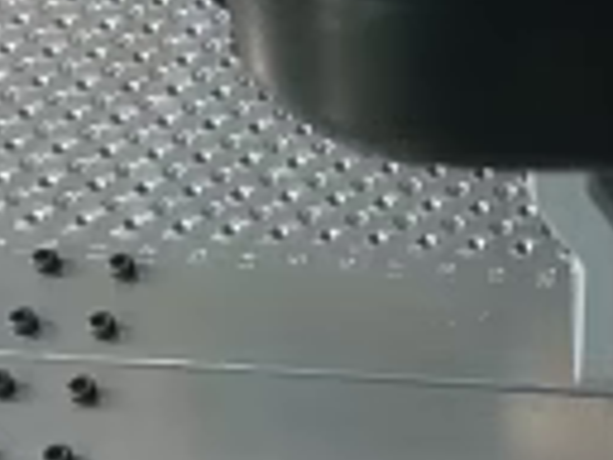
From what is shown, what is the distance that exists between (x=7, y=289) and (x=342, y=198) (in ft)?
0.45

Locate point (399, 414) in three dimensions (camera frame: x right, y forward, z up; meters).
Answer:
(0.034, 0.533, -0.068)

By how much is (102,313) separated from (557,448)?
183 millimetres

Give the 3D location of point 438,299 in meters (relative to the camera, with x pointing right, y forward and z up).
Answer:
(0.051, 0.568, -0.027)

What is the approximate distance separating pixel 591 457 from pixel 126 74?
28.4cm

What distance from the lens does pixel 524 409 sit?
1.735ft

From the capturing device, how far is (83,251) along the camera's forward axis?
601mm

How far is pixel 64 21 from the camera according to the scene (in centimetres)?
70.1

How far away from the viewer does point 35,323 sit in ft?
1.89

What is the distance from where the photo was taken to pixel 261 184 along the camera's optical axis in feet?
2.03

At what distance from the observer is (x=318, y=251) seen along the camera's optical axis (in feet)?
1.94

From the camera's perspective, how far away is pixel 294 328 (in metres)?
0.56

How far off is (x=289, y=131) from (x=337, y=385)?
5.50 inches

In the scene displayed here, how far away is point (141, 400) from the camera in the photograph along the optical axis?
1.803ft

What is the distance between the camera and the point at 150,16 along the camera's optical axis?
0.70 metres

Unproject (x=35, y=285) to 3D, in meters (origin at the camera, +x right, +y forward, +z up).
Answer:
(-0.104, 0.592, -0.022)
